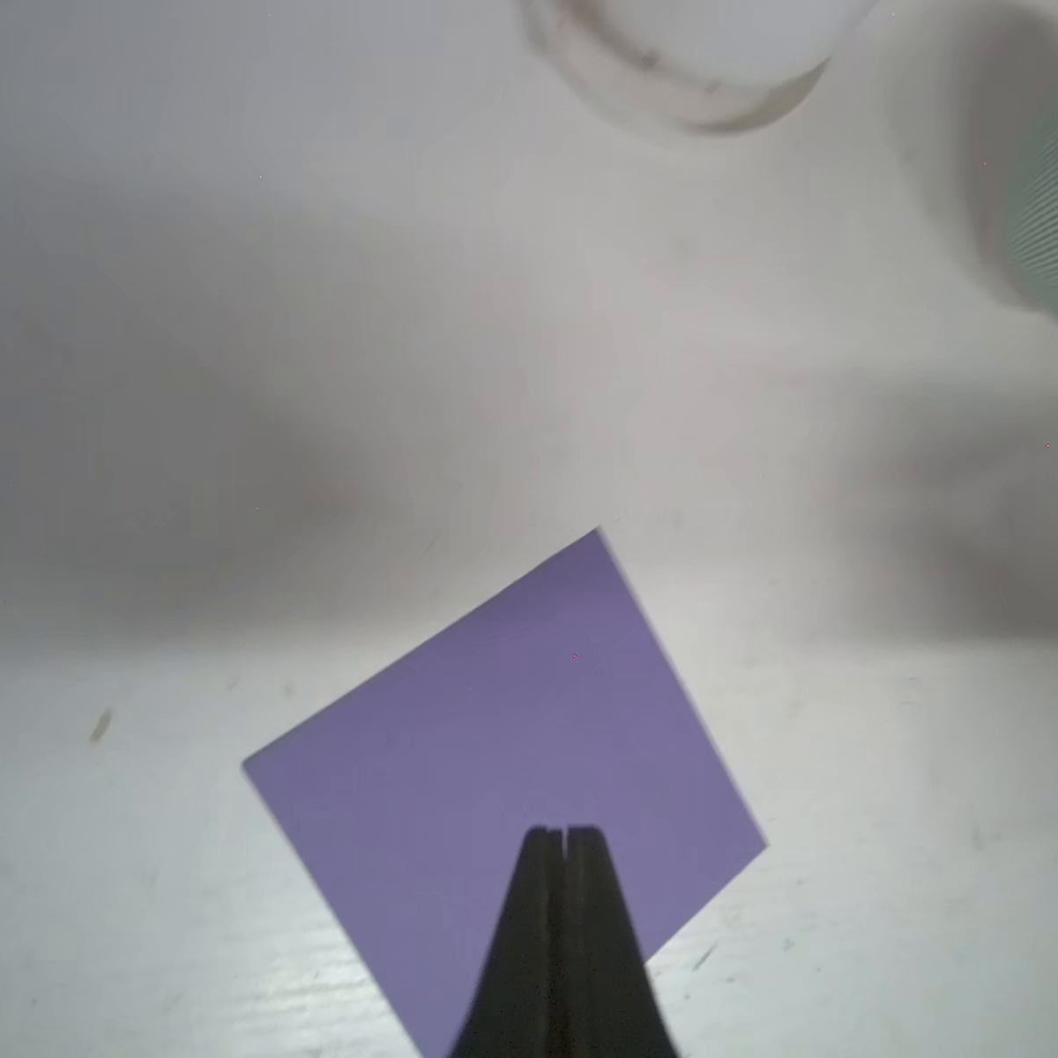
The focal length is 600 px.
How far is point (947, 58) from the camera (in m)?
0.265
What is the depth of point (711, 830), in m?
0.201
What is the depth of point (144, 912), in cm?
15.3
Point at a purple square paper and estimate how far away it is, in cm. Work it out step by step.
Pixel: (534, 721)
Edge pixels: (338, 919), (689, 701)
Apparent span = sqrt((689 - 338)^2 + (919 - 701)^2) = 413 px
True span ≈ 12.0 cm
Distance from the camera = focal length * true span / apparent span = 600 * 12.0 / 413 = 17.4 cm
